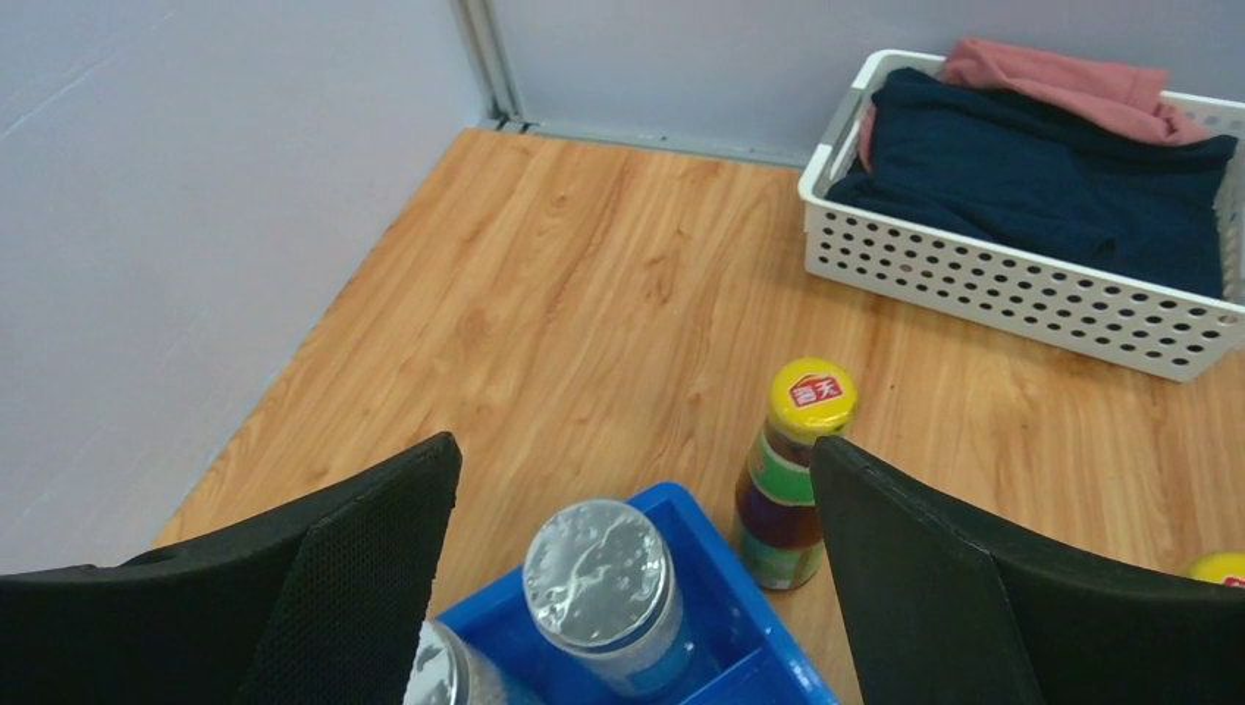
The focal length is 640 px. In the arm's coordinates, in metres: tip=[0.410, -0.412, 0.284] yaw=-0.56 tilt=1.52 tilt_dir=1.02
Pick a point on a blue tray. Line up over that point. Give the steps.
Blue tray: at (753, 669)
Going straight down, the gripper lands at: (684, 605)
Gap right in the image ≈ 0.026 m
Gap up in the image ≈ -0.012 m
Image right, in the arm's axes = (cos(yaw), sin(yaw)) = (cos(-0.56), sin(-0.56)) = (0.847, -0.531)
Image up, in the arm's axes = (-sin(yaw), cos(yaw)) = (0.531, 0.847)
Move = gap right * image right + gap up * image up = 0.026 * (0.847, -0.531) + (-0.012) * (0.531, 0.847) = (0.016, -0.024) m
Target = tip + move = (0.410, -0.412) + (0.016, -0.024) = (0.426, -0.436) m
Length of the move = sqrt(0.016^2 + (-0.024)^2) = 0.029 m
Lined up already (within 0.02 m)? 0.029 >= 0.02, so no
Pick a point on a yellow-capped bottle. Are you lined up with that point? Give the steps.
Yellow-capped bottle: at (775, 532)
Going straight down, the gripper lands at: (684, 605)
Gap right in the image ≈ 0.041 m
Gap up in the image ≈ 0.040 m
Image right, in the arm's axes = (cos(yaw), sin(yaw)) = (cos(-0.56), sin(-0.56)) = (0.847, -0.531)
Image up, in the arm's axes = (-sin(yaw), cos(yaw)) = (0.531, 0.847)
Move = gap right * image right + gap up * image up = 0.041 * (0.847, -0.531) + 0.040 * (0.531, 0.847) = (0.056, 0.012) m
Target = tip + move = (0.410, -0.412) + (0.056, 0.012) = (0.466, -0.400) m
Length of the move = sqrt(0.056^2 + 0.012^2) = 0.057 m
Lined up (within 0.02 m)? 0.057 >= 0.02, so no
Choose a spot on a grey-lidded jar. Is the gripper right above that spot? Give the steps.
Grey-lidded jar: at (602, 595)
Going straight down, the gripper lands at: (684, 605)
Gap right in the image ≈ -0.028 m
Gap up in the image ≈ -0.004 m
Image right, in the arm's axes = (cos(yaw), sin(yaw)) = (cos(-0.56), sin(-0.56)) = (0.847, -0.531)
Image up, in the arm's axes = (-sin(yaw), cos(yaw)) = (0.531, 0.847)
Move = gap right * image right + gap up * image up = -0.028 * (0.847, -0.531) + (-0.004) * (0.531, 0.847) = (-0.026, 0.011) m
Target = tip + move = (0.410, -0.412) + (-0.026, 0.011) = (0.384, -0.401) m
Length of the move = sqrt((-0.026)^2 + 0.011^2) = 0.028 m
Lined up (within 0.02 m)? 0.028 >= 0.02, so no
